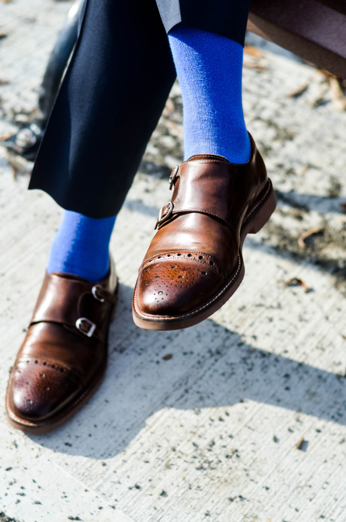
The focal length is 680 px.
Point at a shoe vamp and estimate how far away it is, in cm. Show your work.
Location: (198, 239)
Endpoints: (156, 232), (238, 244)
Apparent size = √((238 - 156)² + (244 - 232)²) = 83 px
Physical size ≈ 9.7 cm
Distance from the camera = focal length · physical size / apparent size = 680 · 9.7 / 83 = 79.5 cm
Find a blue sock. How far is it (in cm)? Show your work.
Location: (210, 93)
Endpoints: (196, 29), (229, 160)
Apparent size = √((229 - 196)² + (160 - 29)²) = 135 px
Physical size ≈ 16.6 cm
Distance from the camera = focal length · physical size / apparent size = 680 · 16.6 / 135 = 83.6 cm
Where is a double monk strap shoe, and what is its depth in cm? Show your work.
Location: (201, 240)
Endpoints: (154, 329), (253, 141)
Apparent size = √((253 - 154)² + (329 - 141)²) = 212 px
Physical size ≈ 25.2 cm
Distance from the camera = focal length · physical size / apparent size = 680 · 25.2 / 212 = 80.8 cm
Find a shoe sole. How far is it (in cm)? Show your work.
Location: (230, 285)
Endpoints: (165, 329), (275, 199)
Apparent size = √((275 - 165)² + (329 - 199)²) = 170 px
Physical size ≈ 20.0 cm
Distance from the camera = focal length · physical size / apparent size = 680 · 20.0 / 170 = 80.0 cm
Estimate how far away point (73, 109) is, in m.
0.863
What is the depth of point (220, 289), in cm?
79.2
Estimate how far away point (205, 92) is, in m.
0.830
